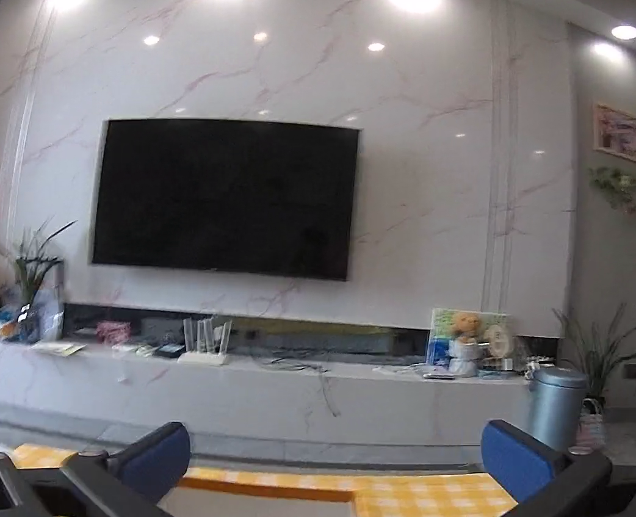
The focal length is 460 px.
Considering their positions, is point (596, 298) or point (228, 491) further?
point (596, 298)

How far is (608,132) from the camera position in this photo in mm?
1995

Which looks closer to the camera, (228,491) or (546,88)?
(228,491)

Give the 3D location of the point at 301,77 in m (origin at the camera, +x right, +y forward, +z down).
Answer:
(-0.077, 1.929, -0.809)

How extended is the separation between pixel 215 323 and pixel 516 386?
1294mm

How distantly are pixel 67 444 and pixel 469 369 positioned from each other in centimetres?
164.2

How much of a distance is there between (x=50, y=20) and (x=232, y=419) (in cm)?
220.7

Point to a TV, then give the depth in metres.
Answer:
(227,199), 1.820 metres

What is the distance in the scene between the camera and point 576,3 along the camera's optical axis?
1.78 meters

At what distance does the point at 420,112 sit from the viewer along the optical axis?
1.95 metres

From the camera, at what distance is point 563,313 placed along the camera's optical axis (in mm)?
1979

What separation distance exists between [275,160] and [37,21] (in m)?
1.62

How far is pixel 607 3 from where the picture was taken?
174.3 centimetres

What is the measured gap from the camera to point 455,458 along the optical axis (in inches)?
62.09

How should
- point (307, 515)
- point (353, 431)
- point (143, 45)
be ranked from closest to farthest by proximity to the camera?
1. point (307, 515)
2. point (353, 431)
3. point (143, 45)

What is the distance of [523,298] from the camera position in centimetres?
197.3

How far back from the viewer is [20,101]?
6.110 feet

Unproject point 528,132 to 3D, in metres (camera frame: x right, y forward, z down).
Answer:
(0.992, 1.973, -0.629)

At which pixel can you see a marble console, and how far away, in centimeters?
(215,392), 166.9 centimeters
